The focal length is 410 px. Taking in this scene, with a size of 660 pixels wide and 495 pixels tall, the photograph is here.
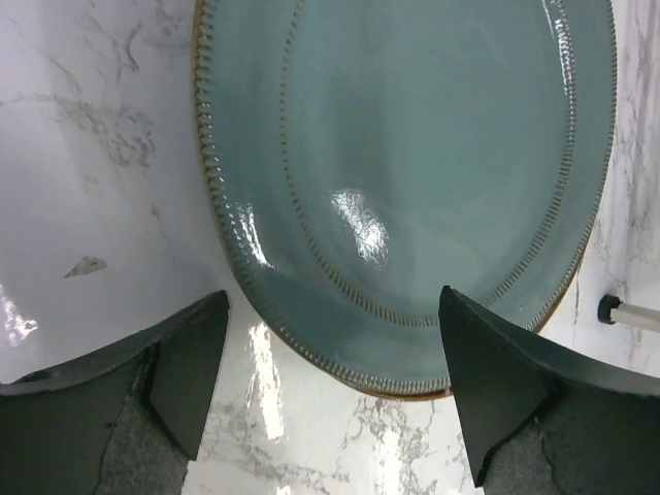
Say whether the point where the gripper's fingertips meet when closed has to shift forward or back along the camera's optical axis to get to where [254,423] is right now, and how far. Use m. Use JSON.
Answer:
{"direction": "forward", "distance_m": 0.019}

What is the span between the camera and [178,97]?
0.439 ft

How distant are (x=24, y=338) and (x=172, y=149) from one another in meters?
0.074

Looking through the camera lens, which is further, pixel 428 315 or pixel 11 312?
pixel 428 315

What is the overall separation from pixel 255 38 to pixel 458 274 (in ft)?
0.422

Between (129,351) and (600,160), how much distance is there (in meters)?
0.239

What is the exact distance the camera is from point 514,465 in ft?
0.282

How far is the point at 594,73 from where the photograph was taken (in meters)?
0.203

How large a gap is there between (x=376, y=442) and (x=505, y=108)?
17.7cm

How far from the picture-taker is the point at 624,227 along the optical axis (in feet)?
1.039

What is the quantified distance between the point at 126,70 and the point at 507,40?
0.160 metres

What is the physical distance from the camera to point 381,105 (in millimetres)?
155

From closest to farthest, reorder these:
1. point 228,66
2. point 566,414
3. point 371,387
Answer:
point 566,414
point 228,66
point 371,387

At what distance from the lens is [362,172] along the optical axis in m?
0.152

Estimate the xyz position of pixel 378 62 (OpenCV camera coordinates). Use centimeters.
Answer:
(1.6, -7.1, 15.3)

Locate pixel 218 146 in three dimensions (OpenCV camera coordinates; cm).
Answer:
(-3.1, -2.7, 10.7)

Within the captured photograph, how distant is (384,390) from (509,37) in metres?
0.165

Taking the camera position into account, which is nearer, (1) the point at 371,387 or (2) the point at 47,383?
(2) the point at 47,383

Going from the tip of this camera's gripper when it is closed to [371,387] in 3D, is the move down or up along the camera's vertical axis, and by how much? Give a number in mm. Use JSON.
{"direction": "down", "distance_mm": 34}

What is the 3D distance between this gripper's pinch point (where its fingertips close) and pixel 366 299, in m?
0.014

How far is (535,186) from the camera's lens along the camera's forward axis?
0.205 metres

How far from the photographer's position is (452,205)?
179 millimetres

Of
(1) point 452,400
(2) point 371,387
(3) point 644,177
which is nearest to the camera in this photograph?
(2) point 371,387

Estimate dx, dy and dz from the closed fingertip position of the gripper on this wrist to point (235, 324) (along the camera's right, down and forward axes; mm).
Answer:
(-37, 11, 8)

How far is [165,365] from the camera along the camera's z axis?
0.095m

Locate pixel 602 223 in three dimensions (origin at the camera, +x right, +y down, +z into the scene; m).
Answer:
(0.198, -0.019, 0.298)
